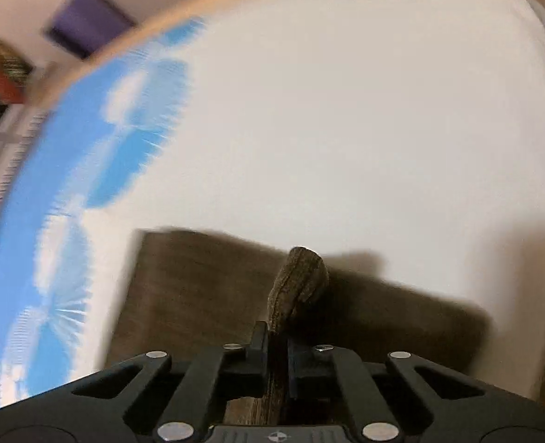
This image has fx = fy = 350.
Q: Looking at this photo, what's the depth of the surface at 377,62? Roughly is fine. Reply in plain English.
A: Maybe 9 in.
Q: The surface at 383,344 and the surface at 82,27: which is further from the camera? Reply in plain English.
A: The surface at 82,27 lies farther out.
Q: Compare the depth of the surface at 421,347 and the surface at 196,14; which is closer to the camera? Reply in plain English.
A: The surface at 421,347, it seems.
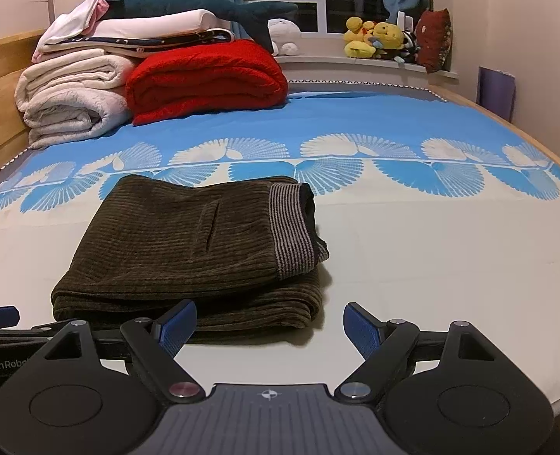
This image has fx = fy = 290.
Q: Looking at this photo, what's the depth of the surface at 383,31? Roughly is fine. Reply in plain English.
A: Maybe 48 in.
Q: The surface at 91,289 and the surface at 87,174: which is further from the camera? Reply in plain English.
A: The surface at 87,174 lies farther out.
Q: Compare the depth of the surface at 239,169 and the surface at 512,281; which is closer to the camera? Reply in plain English.
A: The surface at 512,281, it seems.
